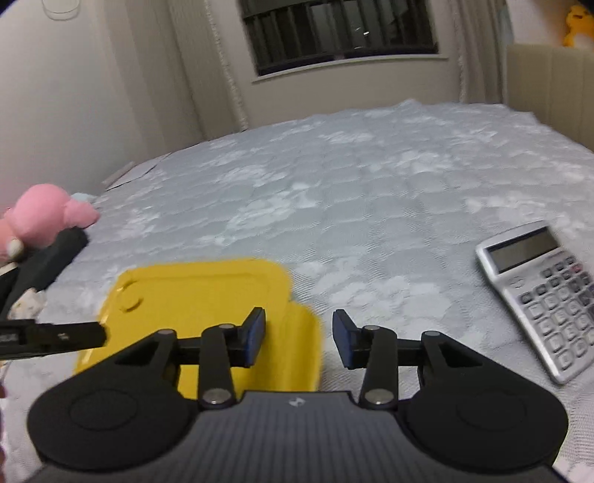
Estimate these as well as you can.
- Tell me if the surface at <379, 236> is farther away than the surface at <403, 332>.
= yes
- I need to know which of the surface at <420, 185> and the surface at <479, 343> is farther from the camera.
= surface at <420, 185>
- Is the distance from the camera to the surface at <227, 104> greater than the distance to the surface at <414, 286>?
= yes
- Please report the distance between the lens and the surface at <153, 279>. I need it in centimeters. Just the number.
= 23.7
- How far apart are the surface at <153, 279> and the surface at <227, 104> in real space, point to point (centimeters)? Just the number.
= 192.5
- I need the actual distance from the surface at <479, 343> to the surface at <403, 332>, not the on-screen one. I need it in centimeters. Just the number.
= 6.9
